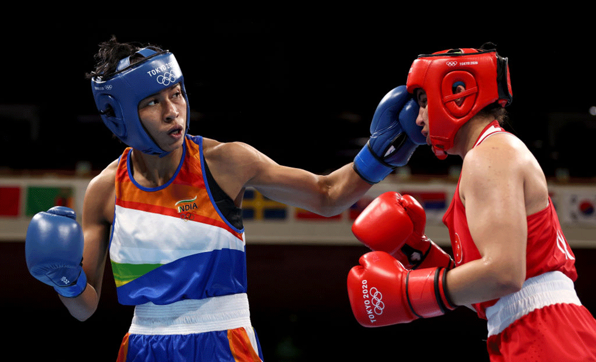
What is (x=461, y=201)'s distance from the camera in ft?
5.61

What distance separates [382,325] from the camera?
1806mm

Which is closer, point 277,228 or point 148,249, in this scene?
point 148,249

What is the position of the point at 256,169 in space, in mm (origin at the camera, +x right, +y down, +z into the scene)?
(-176, -50, 2268)

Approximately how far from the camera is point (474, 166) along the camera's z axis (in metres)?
1.60

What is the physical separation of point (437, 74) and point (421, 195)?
3679 mm

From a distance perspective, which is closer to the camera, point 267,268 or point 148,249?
point 148,249

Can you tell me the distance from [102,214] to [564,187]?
472 cm

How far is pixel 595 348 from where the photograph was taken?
5.11ft

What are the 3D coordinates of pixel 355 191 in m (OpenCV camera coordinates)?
(0.25, 0.05, 2.37)

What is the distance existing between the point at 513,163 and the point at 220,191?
3.69ft

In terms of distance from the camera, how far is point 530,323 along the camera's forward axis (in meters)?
1.61

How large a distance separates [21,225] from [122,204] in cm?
386

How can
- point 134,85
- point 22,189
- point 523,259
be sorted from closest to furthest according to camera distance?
point 523,259
point 134,85
point 22,189

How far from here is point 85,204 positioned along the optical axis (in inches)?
91.0

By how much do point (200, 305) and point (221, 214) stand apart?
36 centimetres

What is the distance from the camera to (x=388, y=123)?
235 centimetres

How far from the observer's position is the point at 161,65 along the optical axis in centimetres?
214

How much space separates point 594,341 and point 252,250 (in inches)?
190

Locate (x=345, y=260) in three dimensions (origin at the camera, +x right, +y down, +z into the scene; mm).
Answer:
(539, 894, 6020)

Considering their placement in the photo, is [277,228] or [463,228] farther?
[277,228]

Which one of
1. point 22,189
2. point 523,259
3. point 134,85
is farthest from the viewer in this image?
point 22,189

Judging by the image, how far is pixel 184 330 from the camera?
78.6 inches
